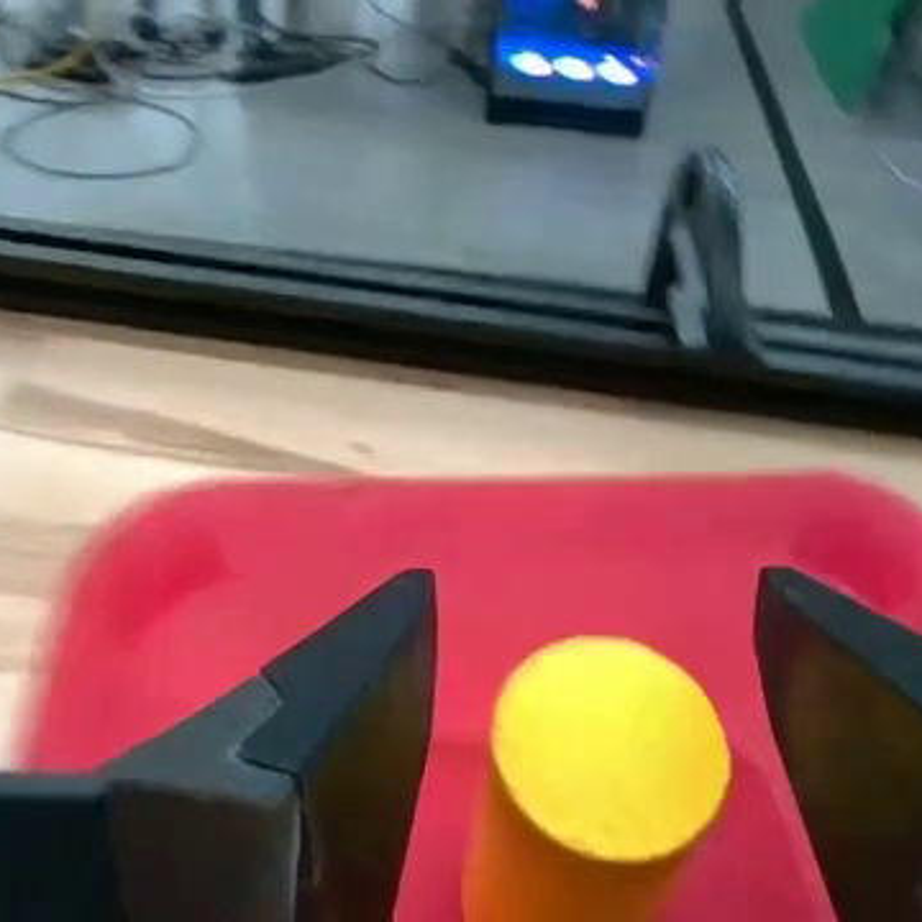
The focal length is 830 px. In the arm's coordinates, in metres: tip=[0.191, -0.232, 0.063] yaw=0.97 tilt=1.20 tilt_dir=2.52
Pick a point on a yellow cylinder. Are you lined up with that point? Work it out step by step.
Yellow cylinder: at (608, 784)
Where the gripper would land if it went straight down: (547, 832)
Error right in the picture ~ 0.000 m
Error up in the picture ~ -0.022 m, ignoring height (the point only appears above the landing spot because of the viewpoint)
Picture right, in the arm's axes = (cos(yaw), sin(yaw)) = (cos(0.97), sin(0.97)) = (0.565, 0.825)
Picture up, in the arm's axes = (-sin(yaw), cos(yaw)) = (-0.825, 0.565)
Move = error right * picture right + error up * picture up = 0.000 * (0.565, 0.825) + (-0.022) * (-0.825, 0.565) = (0.018, -0.012) m
Target = tip + move = (0.191, -0.232) + (0.018, -0.012) = (0.209, -0.244) m
Distance to move = sqrt(0.018**2 + (-0.012)**2) = 0.022 m
Lined up (within 0.02 m)? 0.022 >= 0.02, so no
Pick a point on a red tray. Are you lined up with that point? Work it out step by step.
Red tray: at (221, 572)
Where the gripper would land if it went straight down: (547, 832)
Error right in the picture ~ -0.072 m
Error up in the picture ~ 0.052 m
Picture right, in the arm's axes = (cos(yaw), sin(yaw)) = (cos(0.97), sin(0.97)) = (0.565, 0.825)
Picture up, in the arm's axes = (-sin(yaw), cos(yaw)) = (-0.825, 0.565)
Move = error right * picture right + error up * picture up = -0.072 * (0.565, 0.825) + 0.052 * (-0.825, 0.565) = (-0.084, -0.030) m
Target = tip + move = (0.191, -0.232) + (-0.084, -0.030) = (0.107, -0.262) m
Distance to move = sqrt((-0.084)**2 + (-0.030)**2) = 0.089 m
Lined up (within 0.02 m)? 0.089 >= 0.02, so no
